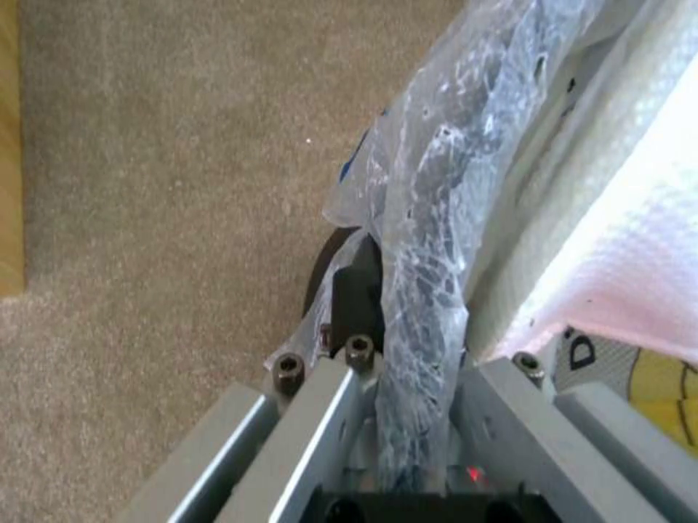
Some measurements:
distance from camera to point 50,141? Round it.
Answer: 38 centimetres
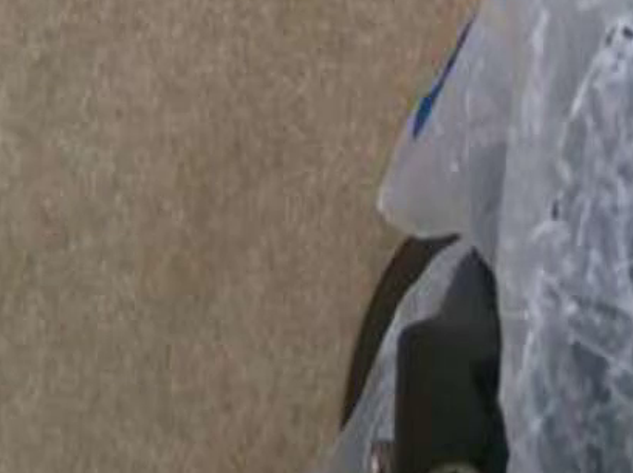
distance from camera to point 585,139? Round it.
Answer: 9 centimetres
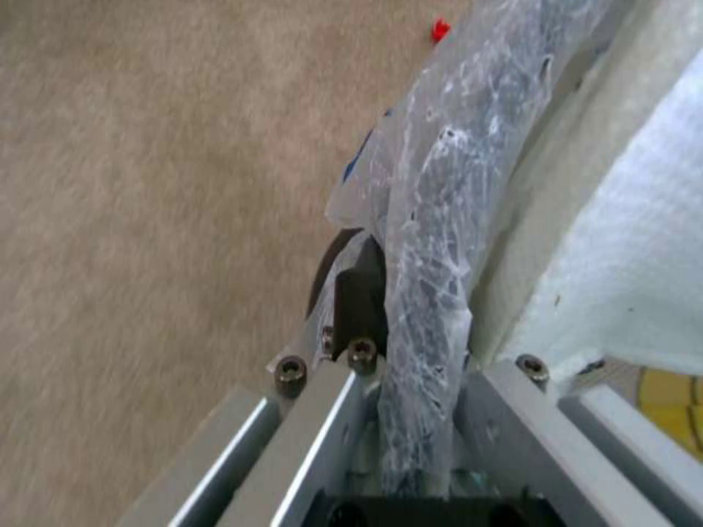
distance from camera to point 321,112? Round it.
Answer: 53 centimetres
